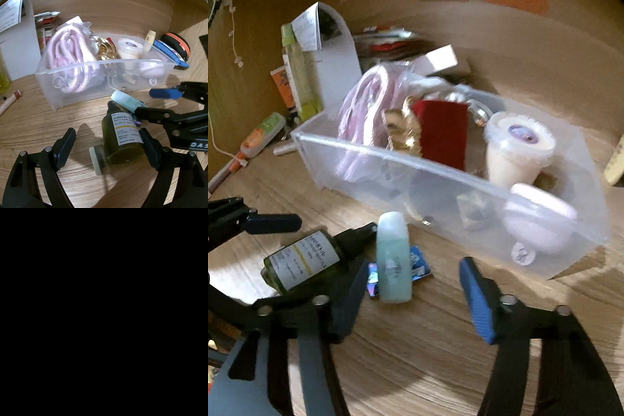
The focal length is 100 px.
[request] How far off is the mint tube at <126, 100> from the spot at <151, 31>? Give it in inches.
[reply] 13.9 in
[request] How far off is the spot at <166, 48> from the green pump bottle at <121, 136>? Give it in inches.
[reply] 15.3 in
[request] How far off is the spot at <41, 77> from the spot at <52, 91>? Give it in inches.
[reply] 1.1 in
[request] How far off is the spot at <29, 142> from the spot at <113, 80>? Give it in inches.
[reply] 6.4 in
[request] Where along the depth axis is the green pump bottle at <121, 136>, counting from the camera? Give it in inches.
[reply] 3.4 in
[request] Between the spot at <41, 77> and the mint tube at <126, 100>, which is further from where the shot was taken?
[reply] the mint tube at <126, 100>
